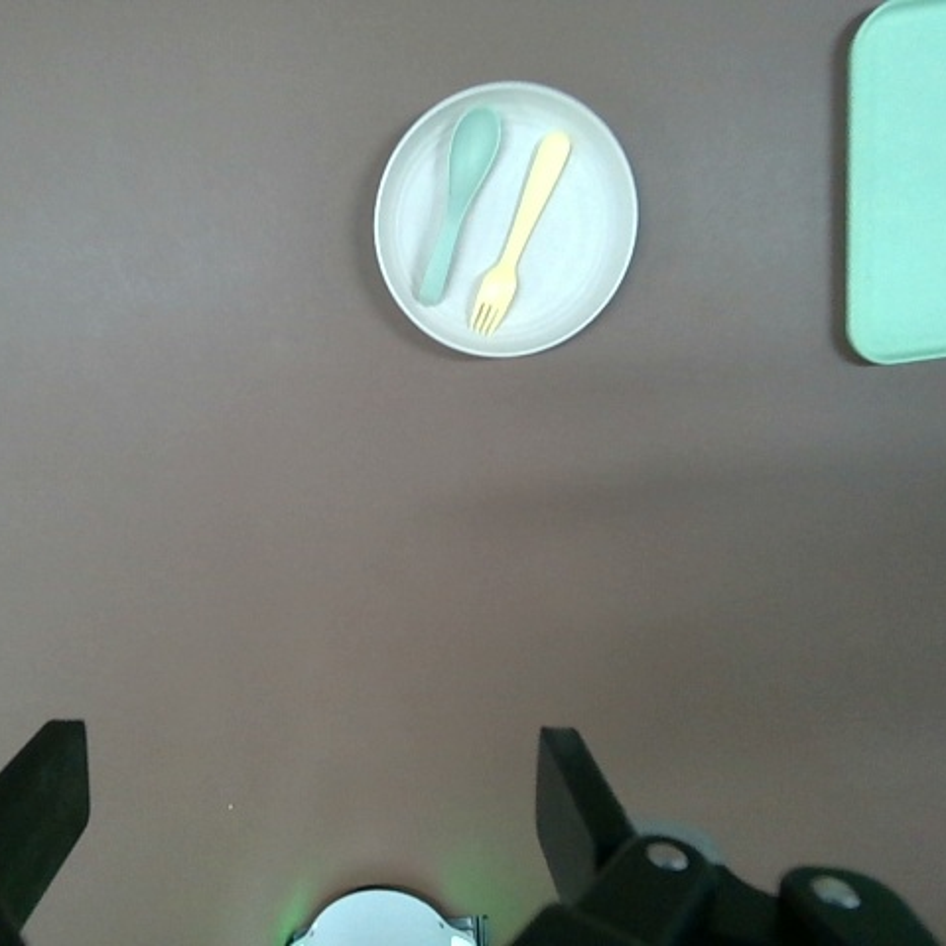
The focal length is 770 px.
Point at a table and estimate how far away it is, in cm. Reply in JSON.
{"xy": [308, 759], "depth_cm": 70.0}
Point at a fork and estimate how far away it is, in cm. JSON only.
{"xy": [519, 233], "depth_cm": 59.5}
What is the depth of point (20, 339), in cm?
62.4
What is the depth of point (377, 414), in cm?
63.2
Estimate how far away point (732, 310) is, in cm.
61.0
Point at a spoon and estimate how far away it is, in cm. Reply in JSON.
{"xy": [473, 154], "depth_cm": 57.3}
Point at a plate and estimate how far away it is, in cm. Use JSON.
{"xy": [596, 196], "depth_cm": 59.1}
